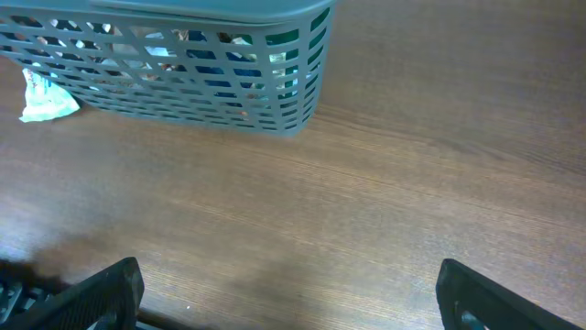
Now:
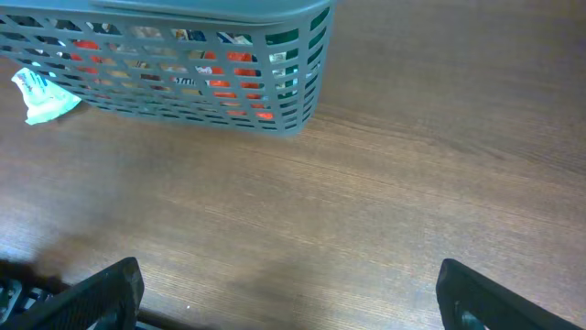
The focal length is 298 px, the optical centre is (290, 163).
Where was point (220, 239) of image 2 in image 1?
[220, 239]
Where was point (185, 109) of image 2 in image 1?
[185, 109]
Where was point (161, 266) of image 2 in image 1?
[161, 266]
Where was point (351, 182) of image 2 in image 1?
[350, 183]
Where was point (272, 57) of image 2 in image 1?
[272, 57]
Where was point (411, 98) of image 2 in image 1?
[411, 99]
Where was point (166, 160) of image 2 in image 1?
[166, 161]
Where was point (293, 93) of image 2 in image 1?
[293, 94]
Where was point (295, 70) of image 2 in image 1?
[295, 70]
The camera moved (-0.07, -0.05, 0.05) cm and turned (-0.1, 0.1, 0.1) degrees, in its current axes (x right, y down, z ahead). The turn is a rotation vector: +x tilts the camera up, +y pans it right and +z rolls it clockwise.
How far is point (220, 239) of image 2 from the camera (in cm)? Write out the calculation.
Match in image 1: (220, 239)
Lens distortion: small
Without the rotation = (220, 239) rotated by (0.1, -0.1, -0.1) degrees = (220, 239)
Disparity in x = 220 − 220 = 0 px, too small to triangulate
Depth by eye ≈ 40.6 cm
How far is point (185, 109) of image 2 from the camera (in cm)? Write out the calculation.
Match in image 1: (185, 109)
Lens distortion: small
Without the rotation = (185, 109) rotated by (0.1, -0.1, -0.1) degrees = (184, 109)
Disparity in x = 184 − 185 = -1 px, too small to triangulate
Depth by eye ≈ 38.0 cm
